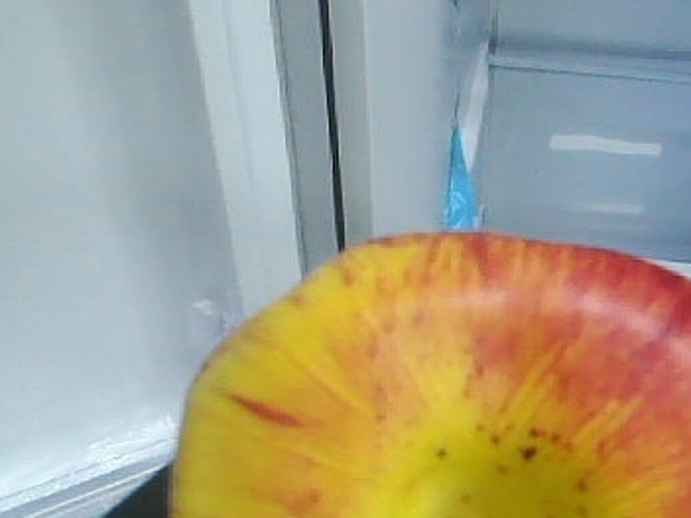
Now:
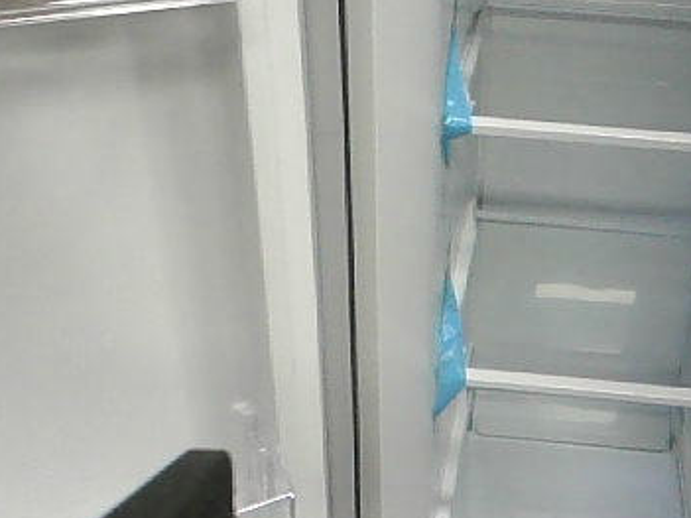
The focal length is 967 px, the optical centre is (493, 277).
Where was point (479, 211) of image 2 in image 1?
[492, 56]
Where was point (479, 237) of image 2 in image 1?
[492, 86]
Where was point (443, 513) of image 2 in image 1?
hidden
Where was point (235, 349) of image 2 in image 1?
[188, 234]
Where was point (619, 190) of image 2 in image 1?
[654, 29]
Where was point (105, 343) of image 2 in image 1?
[17, 229]
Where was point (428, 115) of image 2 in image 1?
out of view
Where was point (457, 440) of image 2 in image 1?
hidden
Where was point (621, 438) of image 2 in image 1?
hidden
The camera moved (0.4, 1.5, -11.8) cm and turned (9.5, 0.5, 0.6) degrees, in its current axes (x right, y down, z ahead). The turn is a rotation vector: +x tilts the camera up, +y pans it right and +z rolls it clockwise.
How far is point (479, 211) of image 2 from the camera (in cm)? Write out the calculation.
Same point in image 1: (492, 56)
Lens distortion: small
Corrected for the turn = (492, 56) rotated by (-9.5, -0.5, -0.6) degrees = (482, 220)
Shift in y = 220 - 211 = 9 px, too small to triangulate
Depth by eye ≈ 110.7 cm
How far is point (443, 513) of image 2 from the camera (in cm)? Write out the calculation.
Same point in image 1: hidden, so can't triangulate
Depth by eye ≈ 98.2 cm
